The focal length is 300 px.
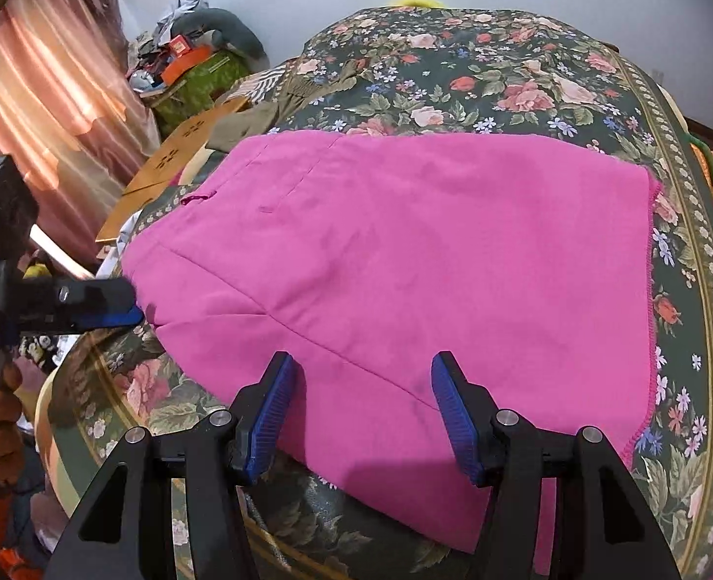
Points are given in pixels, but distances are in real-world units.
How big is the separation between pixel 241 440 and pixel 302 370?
0.050 metres

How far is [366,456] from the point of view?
0.095 meters

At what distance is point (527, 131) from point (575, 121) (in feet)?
0.196

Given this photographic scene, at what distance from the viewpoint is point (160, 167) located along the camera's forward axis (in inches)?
24.80

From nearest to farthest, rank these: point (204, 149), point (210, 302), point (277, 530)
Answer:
point (277, 530) → point (210, 302) → point (204, 149)

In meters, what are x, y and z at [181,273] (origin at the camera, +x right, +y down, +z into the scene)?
(-0.098, -0.009, 0.150)

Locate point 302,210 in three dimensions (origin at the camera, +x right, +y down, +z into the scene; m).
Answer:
(-0.032, -0.047, 0.173)

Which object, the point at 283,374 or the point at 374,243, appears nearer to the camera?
the point at 283,374

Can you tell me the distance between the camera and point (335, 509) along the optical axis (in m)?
0.082

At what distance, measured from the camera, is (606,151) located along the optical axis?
173 mm

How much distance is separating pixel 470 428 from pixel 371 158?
18.0 cm

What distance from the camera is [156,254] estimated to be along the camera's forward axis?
16.4cm

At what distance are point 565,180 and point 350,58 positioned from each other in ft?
1.859

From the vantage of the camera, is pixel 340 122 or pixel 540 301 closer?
pixel 540 301

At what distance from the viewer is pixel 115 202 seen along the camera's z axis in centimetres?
119.2

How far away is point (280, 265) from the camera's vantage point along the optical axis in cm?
14.6

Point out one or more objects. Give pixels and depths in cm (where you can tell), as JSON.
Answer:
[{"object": "cardboard box", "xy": [162, 165], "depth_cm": 63.1}, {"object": "pink curtain", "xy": [51, 83]}]

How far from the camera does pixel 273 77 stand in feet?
2.701
